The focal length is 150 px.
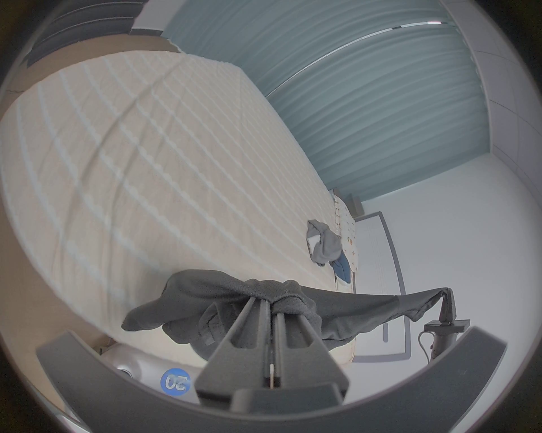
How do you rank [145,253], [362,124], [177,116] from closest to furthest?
1. [145,253]
2. [177,116]
3. [362,124]

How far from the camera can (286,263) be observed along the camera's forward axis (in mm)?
507

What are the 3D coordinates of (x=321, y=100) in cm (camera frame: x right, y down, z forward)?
(48.6, -108.9, 111.4)

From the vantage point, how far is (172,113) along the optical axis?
1.013 feet

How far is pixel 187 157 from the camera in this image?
0.32 metres

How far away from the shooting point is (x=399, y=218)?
126.6 cm

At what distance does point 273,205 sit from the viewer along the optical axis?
558 mm

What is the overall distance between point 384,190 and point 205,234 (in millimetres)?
2078

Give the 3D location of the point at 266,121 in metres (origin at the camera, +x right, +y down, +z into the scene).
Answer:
(-0.020, -0.591, 0.812)

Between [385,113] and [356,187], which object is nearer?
[385,113]

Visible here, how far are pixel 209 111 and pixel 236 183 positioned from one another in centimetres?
29.4

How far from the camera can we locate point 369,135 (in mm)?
1201

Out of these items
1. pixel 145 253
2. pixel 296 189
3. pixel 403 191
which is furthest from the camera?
pixel 403 191

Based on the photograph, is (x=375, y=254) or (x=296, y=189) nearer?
(x=296, y=189)

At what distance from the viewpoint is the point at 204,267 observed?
282 millimetres

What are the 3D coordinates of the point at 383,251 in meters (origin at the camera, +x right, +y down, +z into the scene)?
(1.085, 0.342, 1.160)

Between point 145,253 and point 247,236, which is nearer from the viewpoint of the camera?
point 145,253

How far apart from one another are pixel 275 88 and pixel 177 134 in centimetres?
132.7

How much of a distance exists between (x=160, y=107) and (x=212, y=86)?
350mm

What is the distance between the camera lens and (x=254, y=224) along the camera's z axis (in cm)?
44.3

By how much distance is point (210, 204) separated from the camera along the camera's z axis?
0.34 metres

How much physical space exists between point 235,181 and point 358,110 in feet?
4.78

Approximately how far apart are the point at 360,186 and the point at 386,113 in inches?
36.51
